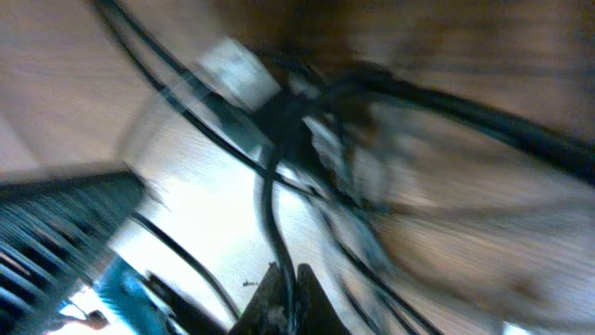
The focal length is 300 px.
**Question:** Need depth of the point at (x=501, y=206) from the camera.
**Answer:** Around 77 mm

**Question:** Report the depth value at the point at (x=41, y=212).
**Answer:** Around 88 mm

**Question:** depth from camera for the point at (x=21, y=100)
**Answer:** Around 386 mm

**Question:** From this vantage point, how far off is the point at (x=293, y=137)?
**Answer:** Around 111 mm

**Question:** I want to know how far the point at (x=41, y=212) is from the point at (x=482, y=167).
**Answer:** Around 123 mm

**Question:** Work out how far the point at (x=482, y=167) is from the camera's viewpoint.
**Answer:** Around 75 mm

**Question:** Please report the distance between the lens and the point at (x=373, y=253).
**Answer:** Around 120 mm

